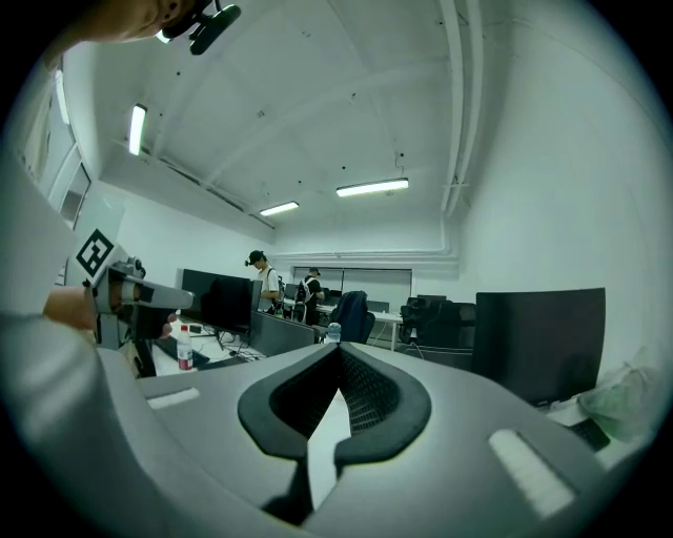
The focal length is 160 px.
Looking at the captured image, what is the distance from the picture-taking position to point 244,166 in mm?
2699

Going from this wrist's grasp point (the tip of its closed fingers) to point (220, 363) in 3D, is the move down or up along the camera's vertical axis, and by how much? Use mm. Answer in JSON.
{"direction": "down", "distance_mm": 423}

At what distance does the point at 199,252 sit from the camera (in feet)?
9.881

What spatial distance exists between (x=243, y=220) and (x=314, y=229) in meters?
2.179

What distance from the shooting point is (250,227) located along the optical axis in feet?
14.427

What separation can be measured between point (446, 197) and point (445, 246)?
2.904 feet

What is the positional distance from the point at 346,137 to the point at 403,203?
6.308ft

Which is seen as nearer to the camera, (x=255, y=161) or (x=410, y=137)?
(x=410, y=137)

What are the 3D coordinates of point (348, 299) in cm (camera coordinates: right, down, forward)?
(10.1, 36.4, 159.5)

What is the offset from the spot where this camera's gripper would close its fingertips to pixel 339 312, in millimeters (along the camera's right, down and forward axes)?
(10, 444, 1482)

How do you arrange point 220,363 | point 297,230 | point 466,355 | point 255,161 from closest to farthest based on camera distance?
point 466,355 < point 220,363 < point 255,161 < point 297,230

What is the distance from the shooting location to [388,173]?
2.627 meters

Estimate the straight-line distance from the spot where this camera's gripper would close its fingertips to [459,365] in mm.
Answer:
579

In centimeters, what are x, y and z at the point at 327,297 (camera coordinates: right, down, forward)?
(-29.6, 87.5, 408.0)

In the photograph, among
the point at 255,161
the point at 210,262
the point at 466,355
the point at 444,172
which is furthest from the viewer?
the point at 210,262

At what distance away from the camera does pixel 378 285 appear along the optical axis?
3.701 metres

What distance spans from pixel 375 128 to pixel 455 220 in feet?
7.535

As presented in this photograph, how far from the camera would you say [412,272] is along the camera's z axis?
3.231m

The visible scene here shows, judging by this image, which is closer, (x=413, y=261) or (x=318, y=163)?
(x=318, y=163)

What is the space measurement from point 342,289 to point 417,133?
364.7 centimetres

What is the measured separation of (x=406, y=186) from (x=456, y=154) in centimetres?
83.8

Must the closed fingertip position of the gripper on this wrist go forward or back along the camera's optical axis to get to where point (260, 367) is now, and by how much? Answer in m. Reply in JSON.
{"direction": "back", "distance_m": 0.046}

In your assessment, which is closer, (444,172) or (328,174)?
(444,172)

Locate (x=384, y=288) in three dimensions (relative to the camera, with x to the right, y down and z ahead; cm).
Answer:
(107.4, 56.1, 361.2)

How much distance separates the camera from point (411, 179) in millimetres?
2583

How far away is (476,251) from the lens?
1.906 metres

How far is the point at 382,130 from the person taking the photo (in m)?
1.844
